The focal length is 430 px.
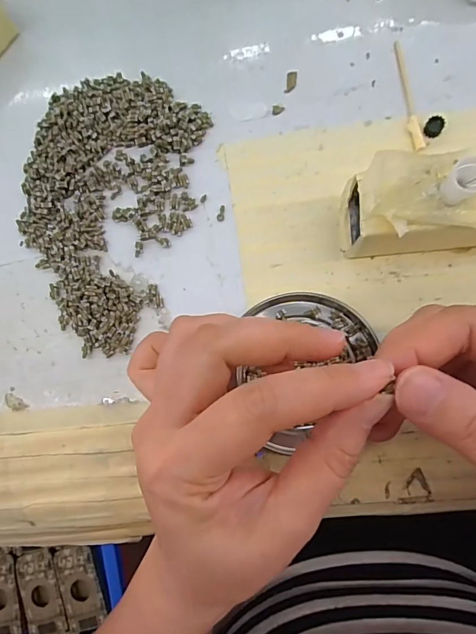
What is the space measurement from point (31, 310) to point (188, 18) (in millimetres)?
189

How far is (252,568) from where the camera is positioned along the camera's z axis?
0.479ft

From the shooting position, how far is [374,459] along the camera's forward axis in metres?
0.21

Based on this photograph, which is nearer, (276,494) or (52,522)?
(276,494)

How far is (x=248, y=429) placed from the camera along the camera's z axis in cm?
12.7

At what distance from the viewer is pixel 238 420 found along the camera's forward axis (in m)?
0.13

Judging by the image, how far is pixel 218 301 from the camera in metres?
0.23

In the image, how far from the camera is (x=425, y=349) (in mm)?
151

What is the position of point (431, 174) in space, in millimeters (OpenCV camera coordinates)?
(83, -60, 204)

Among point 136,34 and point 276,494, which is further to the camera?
point 136,34

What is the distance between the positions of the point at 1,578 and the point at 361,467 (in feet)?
1.62

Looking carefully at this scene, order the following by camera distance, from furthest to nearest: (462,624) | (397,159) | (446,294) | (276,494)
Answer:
(462,624) → (446,294) → (397,159) → (276,494)

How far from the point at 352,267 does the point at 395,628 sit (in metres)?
0.22

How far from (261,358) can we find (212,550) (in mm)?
69

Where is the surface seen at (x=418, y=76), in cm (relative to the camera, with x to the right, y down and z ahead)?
(9.1, -12.2, 24.8)

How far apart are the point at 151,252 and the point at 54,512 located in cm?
15.2

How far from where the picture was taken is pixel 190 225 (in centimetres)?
24.1

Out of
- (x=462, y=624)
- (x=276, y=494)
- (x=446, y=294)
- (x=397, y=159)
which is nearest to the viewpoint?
(x=276, y=494)

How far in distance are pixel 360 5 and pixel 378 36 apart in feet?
0.06

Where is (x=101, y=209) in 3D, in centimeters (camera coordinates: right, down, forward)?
(-7.7, -5.9, 24.5)

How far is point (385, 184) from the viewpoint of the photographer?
0.20 meters

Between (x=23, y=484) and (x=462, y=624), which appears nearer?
(x=23, y=484)

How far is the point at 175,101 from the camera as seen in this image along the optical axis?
25.2 cm
